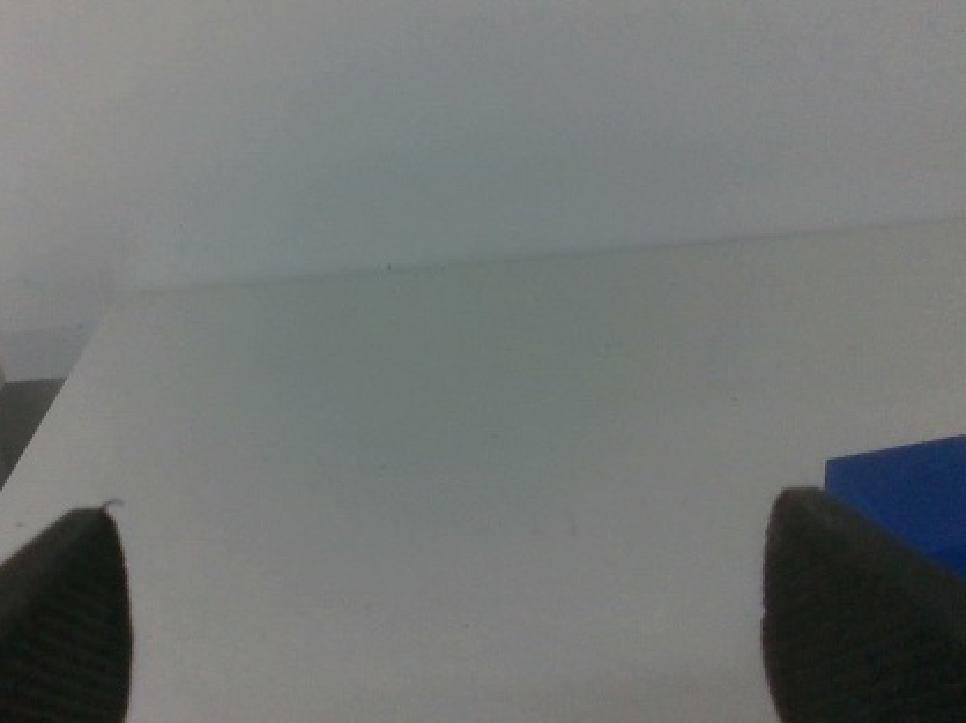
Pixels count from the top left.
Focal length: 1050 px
How close are the fingertips to the blue cube located at (x=932, y=490), distance-wise (cm)?
=> 26.9 cm
